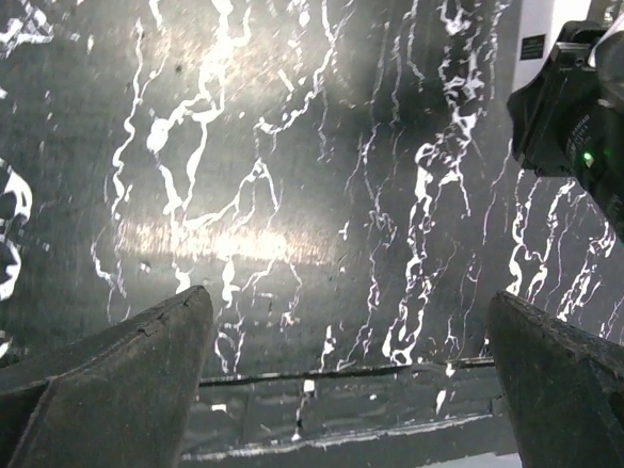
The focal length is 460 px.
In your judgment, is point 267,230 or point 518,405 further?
point 267,230

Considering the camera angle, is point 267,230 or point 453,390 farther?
point 453,390

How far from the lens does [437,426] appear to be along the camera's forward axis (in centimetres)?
49.4

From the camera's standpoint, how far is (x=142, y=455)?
106 millimetres

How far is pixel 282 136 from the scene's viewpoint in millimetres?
348

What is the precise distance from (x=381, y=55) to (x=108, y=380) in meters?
0.33

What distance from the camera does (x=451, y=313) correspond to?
0.46 metres

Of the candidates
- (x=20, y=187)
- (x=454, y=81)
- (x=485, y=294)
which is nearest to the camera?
(x=20, y=187)

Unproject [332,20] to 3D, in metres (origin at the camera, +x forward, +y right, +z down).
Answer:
(0.341, 0.016, -0.157)

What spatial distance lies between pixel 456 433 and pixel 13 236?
466 mm

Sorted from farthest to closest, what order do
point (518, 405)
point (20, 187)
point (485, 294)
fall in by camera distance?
point (485, 294), point (20, 187), point (518, 405)

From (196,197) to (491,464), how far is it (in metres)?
0.49

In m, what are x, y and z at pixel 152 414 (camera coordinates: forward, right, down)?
(0.111, -0.037, 0.042)

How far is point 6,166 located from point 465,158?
349 mm

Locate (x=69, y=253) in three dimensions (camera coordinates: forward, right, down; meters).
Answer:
(0.314, -0.156, 0.013)

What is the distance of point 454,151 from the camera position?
0.41 metres

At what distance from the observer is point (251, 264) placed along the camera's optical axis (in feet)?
1.19

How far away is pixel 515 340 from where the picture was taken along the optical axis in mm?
119

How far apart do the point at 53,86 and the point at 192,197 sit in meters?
0.10

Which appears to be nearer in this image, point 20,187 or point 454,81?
point 20,187

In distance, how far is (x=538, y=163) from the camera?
11.84 inches

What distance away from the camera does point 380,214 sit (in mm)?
398

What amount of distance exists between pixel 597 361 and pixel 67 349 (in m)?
0.11
